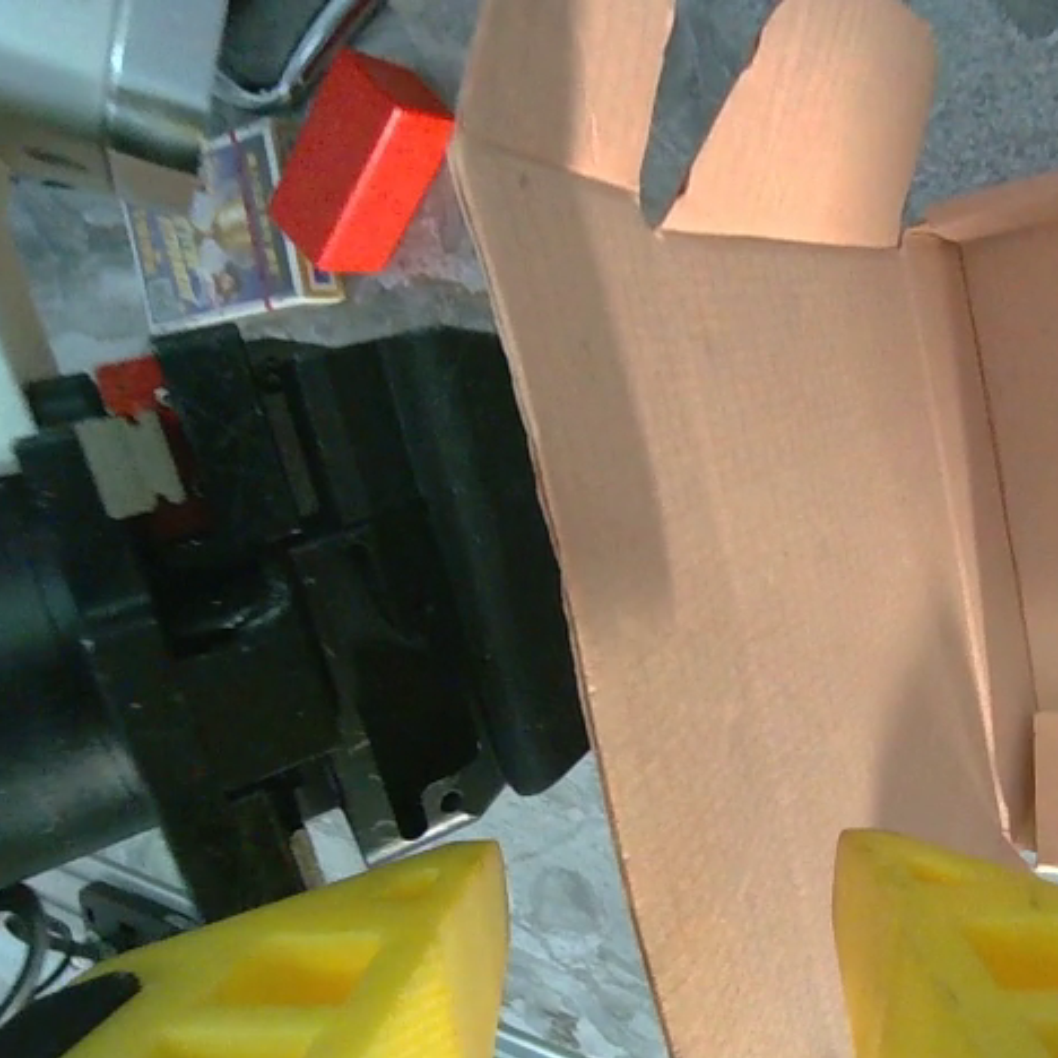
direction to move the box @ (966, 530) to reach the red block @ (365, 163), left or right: left
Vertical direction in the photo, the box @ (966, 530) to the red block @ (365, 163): up.
